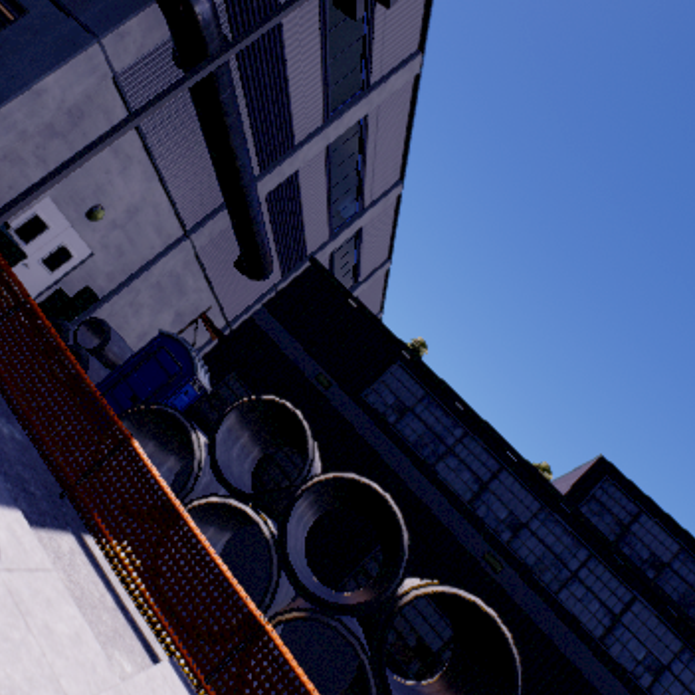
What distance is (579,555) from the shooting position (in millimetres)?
17685

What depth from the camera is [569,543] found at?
58.3 feet

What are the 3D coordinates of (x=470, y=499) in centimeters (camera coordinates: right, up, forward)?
(299, -375, 1799)

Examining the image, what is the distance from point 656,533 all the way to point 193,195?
16.4 metres

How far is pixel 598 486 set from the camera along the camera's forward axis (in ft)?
69.2

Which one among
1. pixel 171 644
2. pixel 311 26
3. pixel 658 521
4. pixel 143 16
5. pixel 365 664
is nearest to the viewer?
pixel 171 644

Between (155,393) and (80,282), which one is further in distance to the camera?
(80,282)

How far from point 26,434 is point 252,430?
6.30 m

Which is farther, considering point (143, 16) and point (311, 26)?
point (311, 26)

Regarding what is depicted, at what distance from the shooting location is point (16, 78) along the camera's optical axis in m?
10.3

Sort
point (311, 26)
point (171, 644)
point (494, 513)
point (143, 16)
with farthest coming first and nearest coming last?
point (494, 513)
point (311, 26)
point (143, 16)
point (171, 644)

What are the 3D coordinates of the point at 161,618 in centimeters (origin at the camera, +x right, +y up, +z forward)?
(-244, -339, 846)

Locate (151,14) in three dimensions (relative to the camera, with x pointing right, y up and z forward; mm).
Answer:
(-3778, 6448, 11036)

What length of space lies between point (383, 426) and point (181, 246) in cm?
775

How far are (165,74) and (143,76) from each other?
60 cm

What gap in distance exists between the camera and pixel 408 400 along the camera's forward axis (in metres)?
18.7

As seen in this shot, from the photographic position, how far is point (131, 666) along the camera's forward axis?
7281mm

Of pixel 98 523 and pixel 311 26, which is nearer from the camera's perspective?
pixel 98 523

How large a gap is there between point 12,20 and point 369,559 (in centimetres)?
1514

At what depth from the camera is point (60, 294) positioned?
51.4 ft

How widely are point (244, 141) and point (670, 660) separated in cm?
1540

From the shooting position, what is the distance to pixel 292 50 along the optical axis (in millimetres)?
15496

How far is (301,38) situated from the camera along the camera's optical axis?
1543 cm
